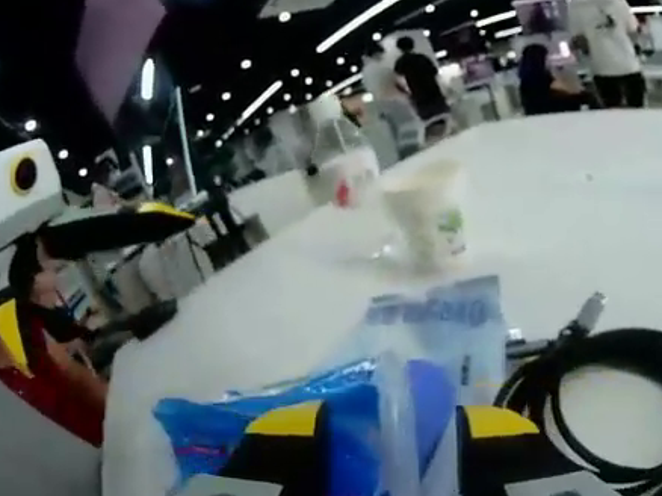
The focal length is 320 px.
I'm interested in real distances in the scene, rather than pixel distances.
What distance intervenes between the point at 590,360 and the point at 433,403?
82 mm

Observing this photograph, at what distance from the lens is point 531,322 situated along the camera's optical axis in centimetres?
16.0

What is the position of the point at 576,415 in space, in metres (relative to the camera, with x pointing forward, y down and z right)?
(0.096, 0.074, 0.105)

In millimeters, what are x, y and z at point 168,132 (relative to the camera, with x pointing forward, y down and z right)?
(705, -292, -424)

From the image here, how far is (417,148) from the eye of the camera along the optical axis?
2.845 m

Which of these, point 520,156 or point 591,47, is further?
point 591,47

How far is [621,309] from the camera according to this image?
12.6 centimetres

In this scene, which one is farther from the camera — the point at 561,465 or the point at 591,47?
the point at 591,47

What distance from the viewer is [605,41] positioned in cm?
122.7

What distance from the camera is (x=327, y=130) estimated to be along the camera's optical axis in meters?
0.306

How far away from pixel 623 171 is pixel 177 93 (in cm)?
78.0

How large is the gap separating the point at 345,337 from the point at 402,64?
11.053ft

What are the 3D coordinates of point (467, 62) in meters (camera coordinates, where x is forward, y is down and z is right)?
(2.759, -2.004, 1.343)

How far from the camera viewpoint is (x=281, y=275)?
1.362ft

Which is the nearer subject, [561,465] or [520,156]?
[561,465]

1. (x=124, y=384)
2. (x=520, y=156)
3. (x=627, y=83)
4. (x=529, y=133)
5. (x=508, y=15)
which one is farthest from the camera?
(x=508, y=15)

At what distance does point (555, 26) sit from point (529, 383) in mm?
3339

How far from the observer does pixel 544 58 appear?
5.289 feet

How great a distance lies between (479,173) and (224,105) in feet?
16.171

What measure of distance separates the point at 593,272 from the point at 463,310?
10.3cm

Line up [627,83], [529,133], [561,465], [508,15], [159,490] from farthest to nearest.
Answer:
[508,15], [627,83], [529,133], [159,490], [561,465]

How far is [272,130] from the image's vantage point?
4775 millimetres

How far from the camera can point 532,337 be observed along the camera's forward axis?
15.0 cm
